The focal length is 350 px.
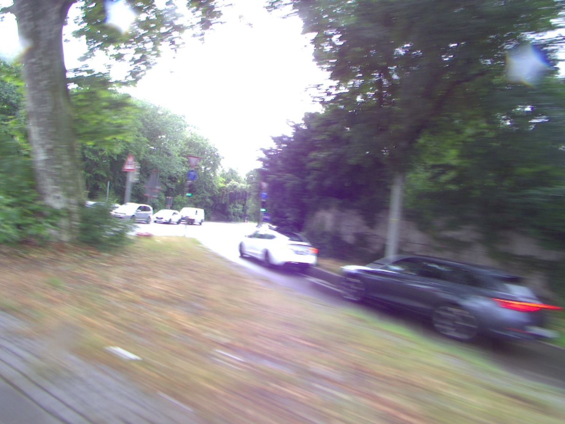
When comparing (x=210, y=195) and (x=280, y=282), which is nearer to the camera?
(x=280, y=282)

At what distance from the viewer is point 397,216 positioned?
1503 centimetres

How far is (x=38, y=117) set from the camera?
27.6ft

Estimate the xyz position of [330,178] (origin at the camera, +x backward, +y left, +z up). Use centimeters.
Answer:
(-1730, -233, 159)

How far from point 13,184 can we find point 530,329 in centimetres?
1123

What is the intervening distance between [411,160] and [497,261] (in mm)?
4836

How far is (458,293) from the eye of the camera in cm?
673

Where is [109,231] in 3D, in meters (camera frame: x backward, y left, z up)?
(-9.55, 4.87, -0.53)

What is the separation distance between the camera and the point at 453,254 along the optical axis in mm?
14330

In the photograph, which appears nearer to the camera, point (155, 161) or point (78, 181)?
point (78, 181)

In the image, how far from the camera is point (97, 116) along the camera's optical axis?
9.58 m

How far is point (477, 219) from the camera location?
1412 centimetres

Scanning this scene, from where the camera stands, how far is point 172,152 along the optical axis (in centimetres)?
6367

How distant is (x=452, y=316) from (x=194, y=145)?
2845 inches

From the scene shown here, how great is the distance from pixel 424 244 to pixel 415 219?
1.16m

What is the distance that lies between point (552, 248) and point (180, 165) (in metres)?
57.2

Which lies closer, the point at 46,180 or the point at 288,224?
the point at 46,180

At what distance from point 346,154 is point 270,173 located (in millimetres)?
5208

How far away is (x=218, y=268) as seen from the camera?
31.2ft

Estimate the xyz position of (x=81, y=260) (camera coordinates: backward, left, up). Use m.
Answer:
(-7.63, 4.56, -1.05)

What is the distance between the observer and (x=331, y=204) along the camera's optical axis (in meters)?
17.6

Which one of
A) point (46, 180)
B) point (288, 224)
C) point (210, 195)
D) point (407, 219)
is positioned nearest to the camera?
point (46, 180)

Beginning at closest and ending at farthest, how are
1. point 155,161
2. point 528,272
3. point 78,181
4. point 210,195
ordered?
point 78,181 → point 528,272 → point 155,161 → point 210,195
